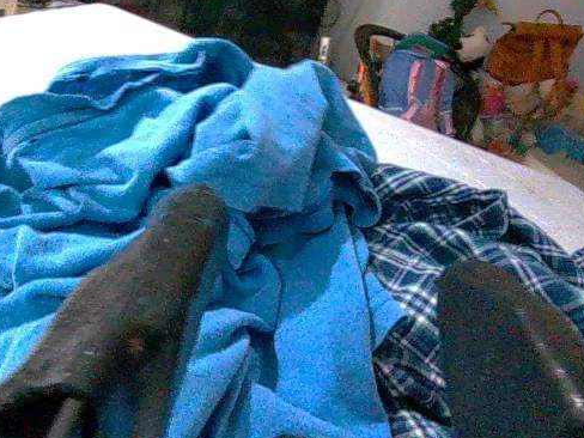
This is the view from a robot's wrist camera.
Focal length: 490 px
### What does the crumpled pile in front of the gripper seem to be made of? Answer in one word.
Fabric

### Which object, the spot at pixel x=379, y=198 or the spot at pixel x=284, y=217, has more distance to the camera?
the spot at pixel x=379, y=198

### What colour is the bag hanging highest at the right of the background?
Orange-brown

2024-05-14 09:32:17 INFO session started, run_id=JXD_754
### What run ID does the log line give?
The run ID is JXD_754.

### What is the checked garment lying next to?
It is lying next to a bright blue piece of fabric.

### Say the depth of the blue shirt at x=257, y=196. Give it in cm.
20.0 centimeters

